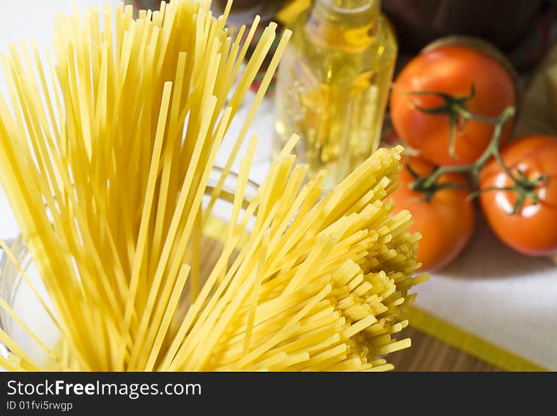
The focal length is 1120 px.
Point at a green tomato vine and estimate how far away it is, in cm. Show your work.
Position in the image: (475, 168)
Edge pixels: (406, 93), (536, 203)
Size in the image = √((536 − 406)² + (203 − 93)²) = 170 px
Actual size ≈ 9.0 cm
Depth = focal length × actual size / size in the image = 1120 × 9.0 / 170 = 59.3 cm
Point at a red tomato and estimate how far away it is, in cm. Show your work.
Position in the image: (456, 84)
Edge pixels: (404, 141), (497, 61)
Size in the image = √((497 − 404)² + (141 − 61)²) = 123 px
Actual size ≈ 6.6 cm
Depth = focal length × actual size / size in the image = 1120 × 6.6 / 123 = 60.1 cm
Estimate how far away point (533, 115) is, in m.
0.670
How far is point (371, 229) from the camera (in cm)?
38.3
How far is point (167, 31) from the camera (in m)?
0.392
